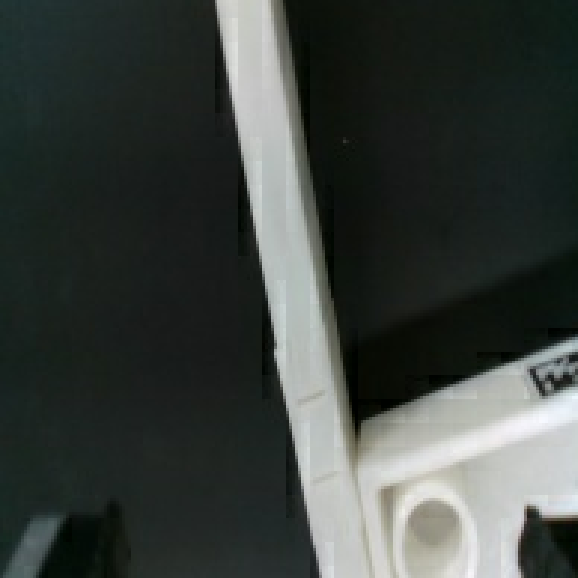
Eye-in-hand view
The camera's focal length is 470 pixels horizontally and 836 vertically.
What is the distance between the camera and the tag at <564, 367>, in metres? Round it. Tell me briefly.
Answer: Maybe 0.19 meters.
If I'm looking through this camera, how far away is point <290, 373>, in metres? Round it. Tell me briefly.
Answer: Somewhere near 0.19 meters.
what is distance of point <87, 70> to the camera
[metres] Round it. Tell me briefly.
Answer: Looks like 0.22 meters.
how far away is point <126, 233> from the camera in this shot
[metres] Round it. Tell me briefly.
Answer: Approximately 0.23 meters.
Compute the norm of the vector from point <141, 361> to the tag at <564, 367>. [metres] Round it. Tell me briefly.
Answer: Roughly 0.19 meters in a straight line.
